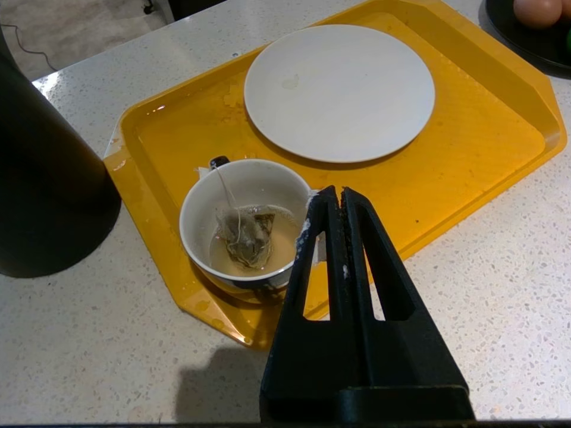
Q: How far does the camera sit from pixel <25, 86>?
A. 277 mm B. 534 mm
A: A
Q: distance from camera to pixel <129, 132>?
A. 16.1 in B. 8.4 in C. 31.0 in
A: A
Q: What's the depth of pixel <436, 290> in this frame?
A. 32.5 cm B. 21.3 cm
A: A
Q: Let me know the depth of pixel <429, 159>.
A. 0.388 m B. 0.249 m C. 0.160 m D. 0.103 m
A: A
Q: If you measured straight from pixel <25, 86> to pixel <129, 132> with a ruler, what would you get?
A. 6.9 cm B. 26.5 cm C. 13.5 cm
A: C
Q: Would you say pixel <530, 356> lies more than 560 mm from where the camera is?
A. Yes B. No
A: B
